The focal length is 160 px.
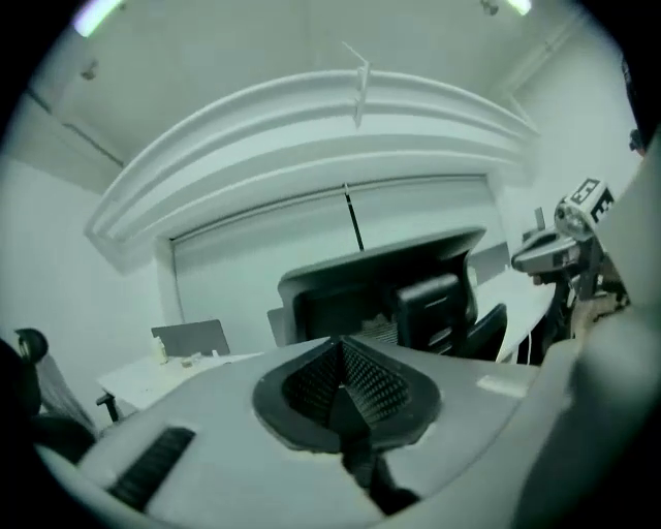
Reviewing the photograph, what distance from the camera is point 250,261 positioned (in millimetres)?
1097

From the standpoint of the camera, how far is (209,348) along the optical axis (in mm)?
773

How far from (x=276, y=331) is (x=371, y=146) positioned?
4.531 feet

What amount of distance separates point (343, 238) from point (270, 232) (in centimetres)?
55.5

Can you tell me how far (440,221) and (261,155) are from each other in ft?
4.922

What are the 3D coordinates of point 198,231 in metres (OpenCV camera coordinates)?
(-1.133, -0.266, 1.068)

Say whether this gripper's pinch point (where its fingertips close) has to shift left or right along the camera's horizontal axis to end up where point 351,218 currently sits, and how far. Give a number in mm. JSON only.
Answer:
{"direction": "right", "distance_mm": 137}

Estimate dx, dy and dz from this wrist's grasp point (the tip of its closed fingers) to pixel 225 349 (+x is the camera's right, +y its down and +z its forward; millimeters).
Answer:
(-671, 483, 671)

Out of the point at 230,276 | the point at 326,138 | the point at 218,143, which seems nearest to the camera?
the point at 218,143

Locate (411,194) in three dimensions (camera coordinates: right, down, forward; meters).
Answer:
(0.678, -0.592, 1.197)

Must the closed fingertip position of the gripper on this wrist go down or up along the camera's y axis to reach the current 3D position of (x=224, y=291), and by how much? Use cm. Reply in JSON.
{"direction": "down", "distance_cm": 17.0}

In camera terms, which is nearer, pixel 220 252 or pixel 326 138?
pixel 326 138

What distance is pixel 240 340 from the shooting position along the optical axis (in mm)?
1033

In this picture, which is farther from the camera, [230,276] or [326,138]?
[230,276]

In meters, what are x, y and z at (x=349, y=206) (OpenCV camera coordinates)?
(0.131, -0.447, 1.168)

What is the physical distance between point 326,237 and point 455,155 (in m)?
1.402

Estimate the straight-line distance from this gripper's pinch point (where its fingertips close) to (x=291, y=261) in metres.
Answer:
1.055

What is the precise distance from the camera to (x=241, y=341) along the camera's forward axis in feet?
3.389

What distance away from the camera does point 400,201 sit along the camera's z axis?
46.77 inches

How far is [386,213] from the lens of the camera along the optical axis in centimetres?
117.8

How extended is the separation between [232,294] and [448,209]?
6.568ft

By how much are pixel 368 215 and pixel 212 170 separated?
3.865 ft

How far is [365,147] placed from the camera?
3.151 ft

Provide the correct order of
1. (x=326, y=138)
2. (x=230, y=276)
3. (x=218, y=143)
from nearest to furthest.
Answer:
(x=218, y=143) < (x=326, y=138) < (x=230, y=276)

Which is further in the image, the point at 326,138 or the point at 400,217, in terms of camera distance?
the point at 400,217

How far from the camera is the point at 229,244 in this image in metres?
1.092

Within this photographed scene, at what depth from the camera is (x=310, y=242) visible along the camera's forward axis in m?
1.133
